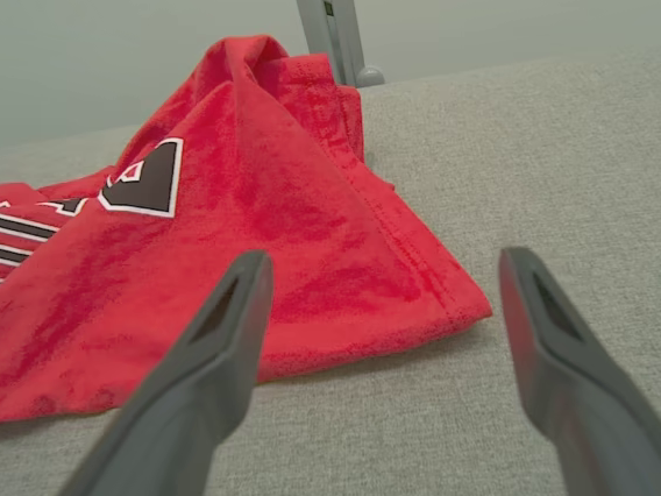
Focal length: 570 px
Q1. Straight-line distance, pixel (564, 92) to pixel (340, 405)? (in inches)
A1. 11.7 in

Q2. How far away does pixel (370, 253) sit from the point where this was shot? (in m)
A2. 0.267 m

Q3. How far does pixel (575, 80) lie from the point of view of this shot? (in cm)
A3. 42.2 cm

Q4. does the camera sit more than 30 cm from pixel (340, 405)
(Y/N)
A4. N

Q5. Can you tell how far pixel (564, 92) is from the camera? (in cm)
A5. 40.8 cm

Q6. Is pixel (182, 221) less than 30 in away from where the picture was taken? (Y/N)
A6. Y

